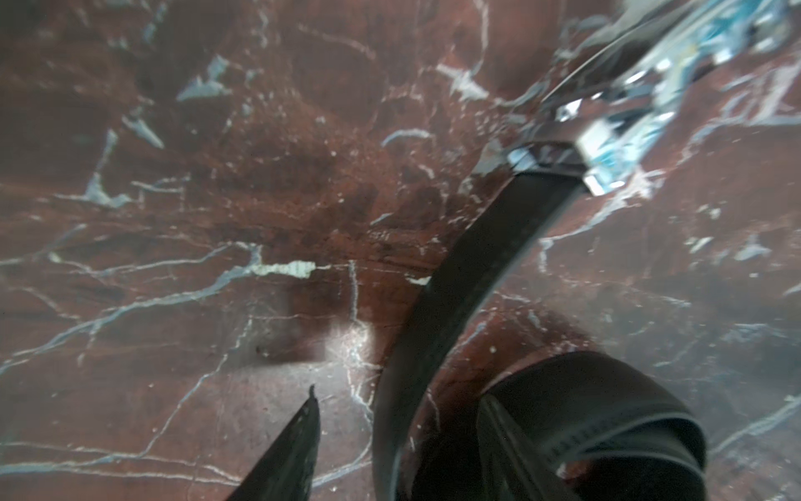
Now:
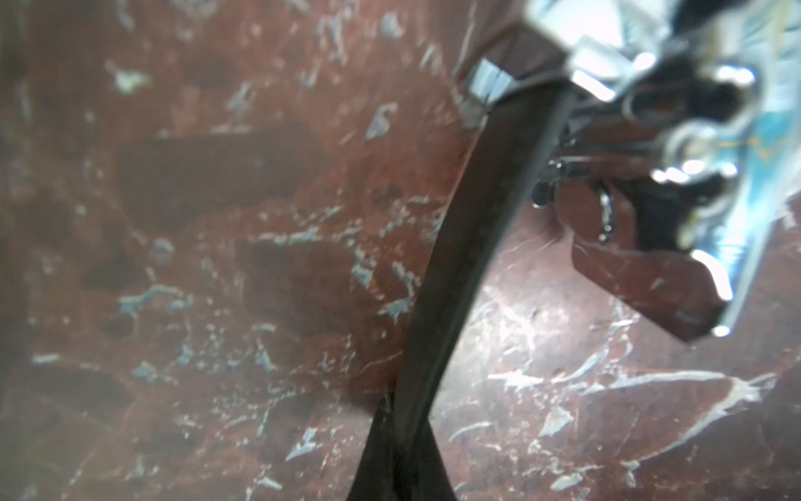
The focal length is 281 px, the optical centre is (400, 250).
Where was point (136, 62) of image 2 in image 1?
out of view
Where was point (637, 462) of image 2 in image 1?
[551, 242]
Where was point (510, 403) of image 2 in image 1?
[453, 115]
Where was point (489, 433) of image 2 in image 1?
[426, 150]
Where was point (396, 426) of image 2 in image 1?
on the gripper
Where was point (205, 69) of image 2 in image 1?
out of view
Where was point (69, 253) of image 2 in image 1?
out of view
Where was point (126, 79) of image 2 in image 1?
out of view
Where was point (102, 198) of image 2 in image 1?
out of view
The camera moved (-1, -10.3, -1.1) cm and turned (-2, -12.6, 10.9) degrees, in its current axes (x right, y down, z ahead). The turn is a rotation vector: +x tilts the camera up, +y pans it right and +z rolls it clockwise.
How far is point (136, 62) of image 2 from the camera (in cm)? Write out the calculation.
Match in image 1: out of view, so can't triangulate
Estimated depth ≈ 6.5 cm
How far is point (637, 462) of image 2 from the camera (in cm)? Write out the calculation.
Match in image 1: (551, 242)
Lens distortion: small, but non-square pixels can throw off triangulation
Estimated depth ≈ 11.5 cm
